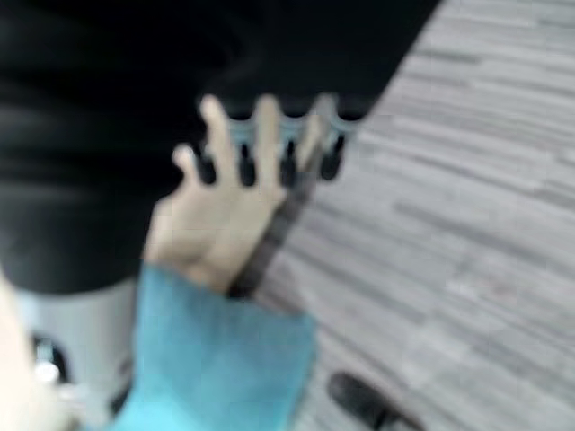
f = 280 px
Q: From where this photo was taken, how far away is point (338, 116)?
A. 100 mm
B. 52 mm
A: A
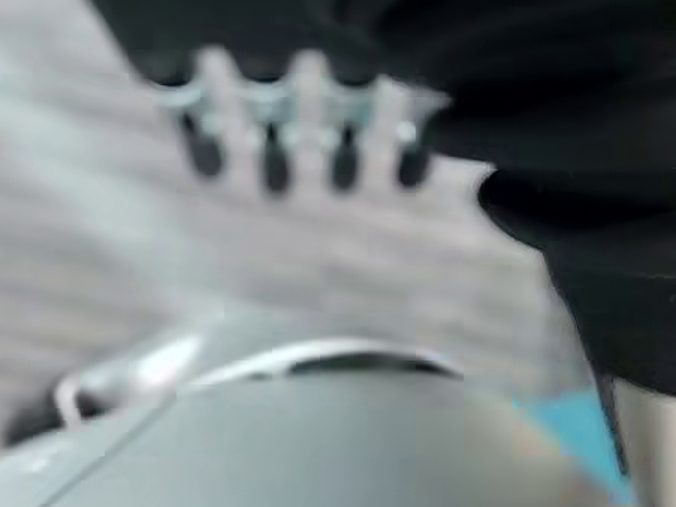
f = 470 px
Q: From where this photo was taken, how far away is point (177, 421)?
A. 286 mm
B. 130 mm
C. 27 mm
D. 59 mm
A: B
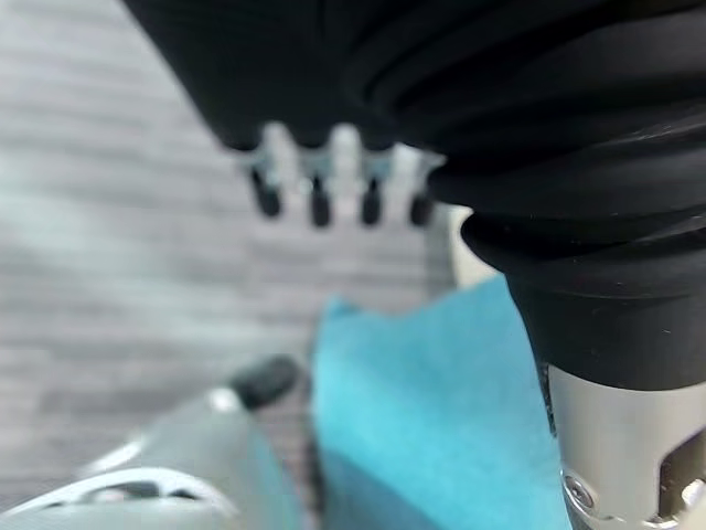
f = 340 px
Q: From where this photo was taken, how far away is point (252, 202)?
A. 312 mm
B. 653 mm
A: B
